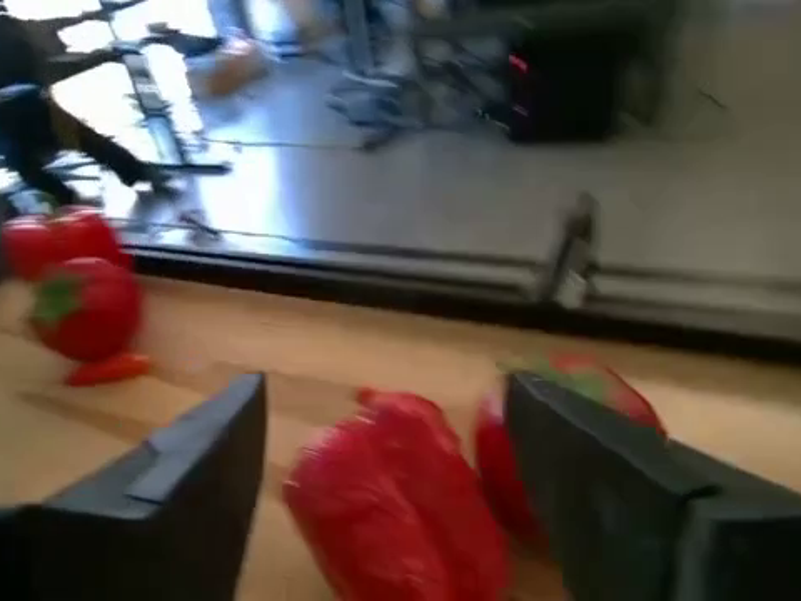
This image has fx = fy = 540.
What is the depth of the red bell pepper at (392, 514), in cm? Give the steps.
Real size ≈ 6.1 cm
Edge pixels: (314, 555), (477, 471)
Apparent size = √((477 − 314)² + (555 − 471)²) = 183 px
Distance = focal length × real size / apparent size = 540 × 6.1 / 183 = 18.0 cm
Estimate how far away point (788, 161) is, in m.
2.03
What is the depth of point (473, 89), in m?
3.17
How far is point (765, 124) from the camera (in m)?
2.29
